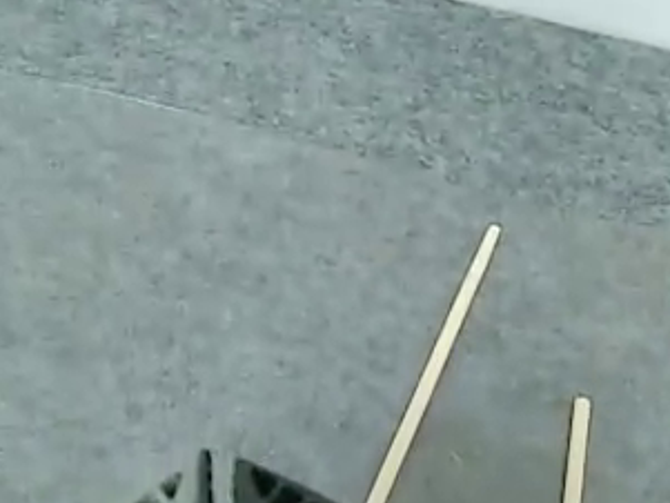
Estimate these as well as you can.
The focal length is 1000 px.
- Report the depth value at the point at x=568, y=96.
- 452 millimeters.
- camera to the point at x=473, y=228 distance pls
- 401 millimeters.
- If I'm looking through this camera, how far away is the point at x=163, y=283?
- 360 millimeters.
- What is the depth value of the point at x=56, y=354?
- 336 millimeters.
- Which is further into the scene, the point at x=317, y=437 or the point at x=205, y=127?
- The point at x=205, y=127.
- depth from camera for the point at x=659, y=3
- 462 millimeters.
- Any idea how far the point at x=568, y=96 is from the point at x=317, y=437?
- 204 millimeters.
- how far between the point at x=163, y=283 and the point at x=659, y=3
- 260 millimeters.
